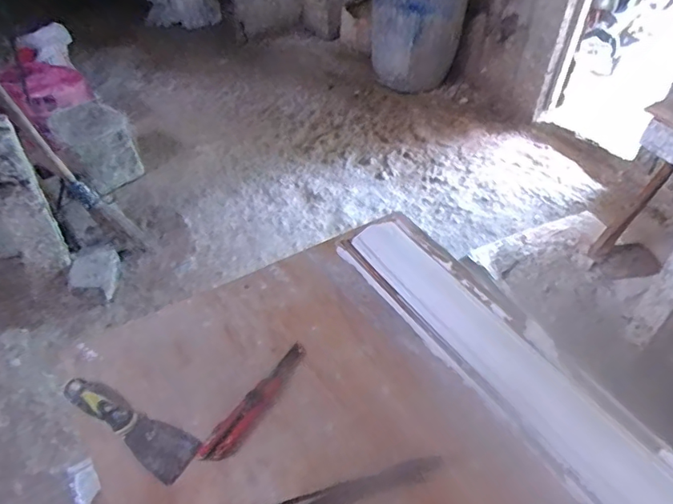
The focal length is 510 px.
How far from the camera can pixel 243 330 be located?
2.446ft

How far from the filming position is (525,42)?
2.485 meters

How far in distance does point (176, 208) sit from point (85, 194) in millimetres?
492

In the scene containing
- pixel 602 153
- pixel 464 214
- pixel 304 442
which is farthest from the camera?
pixel 602 153

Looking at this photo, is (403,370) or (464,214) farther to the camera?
(464,214)

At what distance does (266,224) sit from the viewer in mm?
2074

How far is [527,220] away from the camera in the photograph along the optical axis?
218.9cm

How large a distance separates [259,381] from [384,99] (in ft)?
7.859

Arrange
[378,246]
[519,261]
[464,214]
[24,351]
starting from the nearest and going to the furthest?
[378,246], [24,351], [519,261], [464,214]

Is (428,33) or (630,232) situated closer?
(630,232)

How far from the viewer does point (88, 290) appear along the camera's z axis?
1740mm

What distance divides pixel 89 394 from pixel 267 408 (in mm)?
220

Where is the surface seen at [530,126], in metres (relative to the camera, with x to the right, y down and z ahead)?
(1.021, -0.659, 2.686)

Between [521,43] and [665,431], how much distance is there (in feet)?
6.060

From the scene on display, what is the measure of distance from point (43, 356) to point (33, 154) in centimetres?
95.4

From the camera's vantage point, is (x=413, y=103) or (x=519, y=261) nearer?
(x=519, y=261)

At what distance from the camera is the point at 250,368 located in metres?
0.701

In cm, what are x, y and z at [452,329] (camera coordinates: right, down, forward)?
(16.1, 10.7, 71.0)

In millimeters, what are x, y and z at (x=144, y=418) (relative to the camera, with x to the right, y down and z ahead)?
(-237, 206, 632)

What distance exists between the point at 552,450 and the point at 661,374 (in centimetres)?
127.8

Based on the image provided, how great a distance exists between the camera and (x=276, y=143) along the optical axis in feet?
8.047

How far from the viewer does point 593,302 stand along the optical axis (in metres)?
1.864

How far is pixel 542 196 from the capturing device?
7.554 ft
